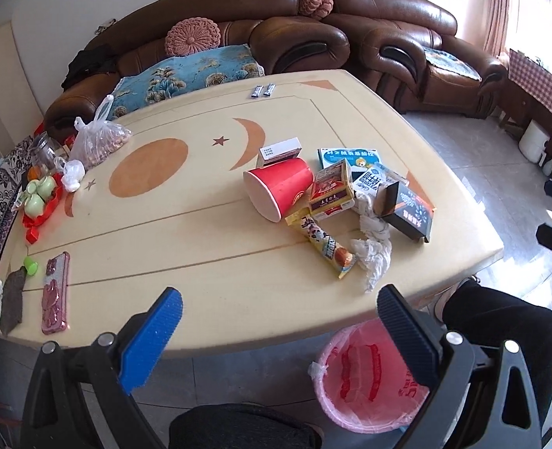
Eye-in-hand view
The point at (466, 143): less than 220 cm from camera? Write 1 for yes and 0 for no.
1

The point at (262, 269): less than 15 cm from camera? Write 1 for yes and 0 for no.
0

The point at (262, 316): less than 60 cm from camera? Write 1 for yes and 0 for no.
1

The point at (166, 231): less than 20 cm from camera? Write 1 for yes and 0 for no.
0

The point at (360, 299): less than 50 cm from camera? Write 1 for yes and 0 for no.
1

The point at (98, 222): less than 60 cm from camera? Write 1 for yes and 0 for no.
1

